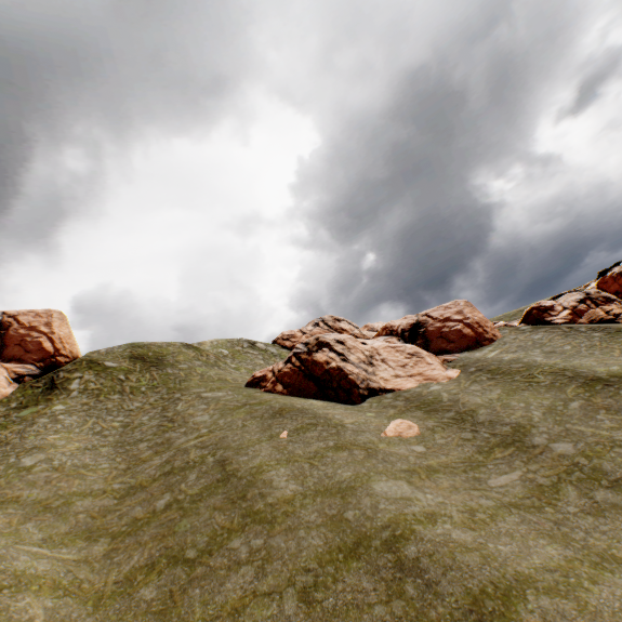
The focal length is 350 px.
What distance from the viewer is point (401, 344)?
33474 mm

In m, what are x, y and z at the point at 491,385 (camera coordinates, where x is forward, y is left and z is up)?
(23.82, -12.61, -5.31)

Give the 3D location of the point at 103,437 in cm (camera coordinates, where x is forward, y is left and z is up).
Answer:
(2510, 1515, -937)

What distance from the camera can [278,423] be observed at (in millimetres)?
22565

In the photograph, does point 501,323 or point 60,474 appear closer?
point 60,474

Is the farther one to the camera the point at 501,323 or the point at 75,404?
the point at 501,323

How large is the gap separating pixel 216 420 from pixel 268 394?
560cm

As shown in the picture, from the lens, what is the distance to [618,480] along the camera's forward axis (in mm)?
13251

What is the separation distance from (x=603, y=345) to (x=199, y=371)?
36179 mm

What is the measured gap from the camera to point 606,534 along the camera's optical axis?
11.2 m

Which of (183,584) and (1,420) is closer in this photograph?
(183,584)

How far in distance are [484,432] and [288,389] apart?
16.0 meters

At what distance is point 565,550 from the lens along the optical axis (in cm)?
1069

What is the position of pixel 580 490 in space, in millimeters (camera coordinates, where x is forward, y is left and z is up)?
(13318, -10651, -7152)

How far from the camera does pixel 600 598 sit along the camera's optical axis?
8.78 m

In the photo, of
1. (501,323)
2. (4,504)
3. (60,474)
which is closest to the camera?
(4,504)

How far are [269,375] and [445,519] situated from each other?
71.7 ft

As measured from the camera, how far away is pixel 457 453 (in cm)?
1754

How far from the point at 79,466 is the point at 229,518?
12414mm

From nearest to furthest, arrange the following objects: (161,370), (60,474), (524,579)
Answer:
(524,579) → (60,474) → (161,370)

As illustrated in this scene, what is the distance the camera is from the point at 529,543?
433 inches

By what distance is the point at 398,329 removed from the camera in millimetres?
36677

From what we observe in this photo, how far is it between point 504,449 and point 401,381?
473 inches
